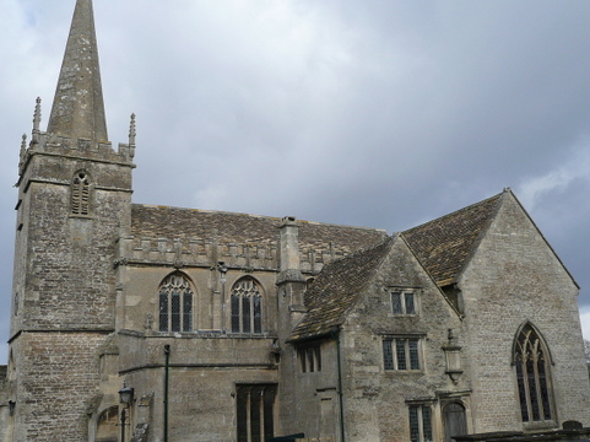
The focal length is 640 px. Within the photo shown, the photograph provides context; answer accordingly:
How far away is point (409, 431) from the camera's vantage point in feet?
76.1

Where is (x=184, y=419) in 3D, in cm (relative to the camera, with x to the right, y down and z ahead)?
(-416, 747, 2416)

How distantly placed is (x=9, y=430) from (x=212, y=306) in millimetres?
10617

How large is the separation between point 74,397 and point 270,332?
372 inches

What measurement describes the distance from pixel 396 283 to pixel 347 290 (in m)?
2.06

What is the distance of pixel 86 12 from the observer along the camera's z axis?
3716cm

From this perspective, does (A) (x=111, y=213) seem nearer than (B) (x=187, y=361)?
No

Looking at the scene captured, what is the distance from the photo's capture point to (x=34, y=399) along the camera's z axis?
2871 centimetres

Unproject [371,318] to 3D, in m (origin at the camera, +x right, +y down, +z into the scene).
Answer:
(2.86, 3.67, 23.91)

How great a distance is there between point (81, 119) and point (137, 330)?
41.4ft

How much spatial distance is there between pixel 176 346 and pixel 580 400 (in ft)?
58.5

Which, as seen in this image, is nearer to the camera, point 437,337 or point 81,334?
point 437,337

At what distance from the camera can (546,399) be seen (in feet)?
90.8

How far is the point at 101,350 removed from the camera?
98.3 feet

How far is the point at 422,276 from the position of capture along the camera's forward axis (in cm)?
2554

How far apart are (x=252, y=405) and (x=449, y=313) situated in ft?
29.3

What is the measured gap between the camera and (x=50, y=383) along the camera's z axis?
29.1 meters

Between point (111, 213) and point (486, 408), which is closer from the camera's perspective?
point (486, 408)

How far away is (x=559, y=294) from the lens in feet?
95.7

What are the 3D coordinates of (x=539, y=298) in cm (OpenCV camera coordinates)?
(1098, 351, 2849)

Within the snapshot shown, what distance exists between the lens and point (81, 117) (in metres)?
34.2
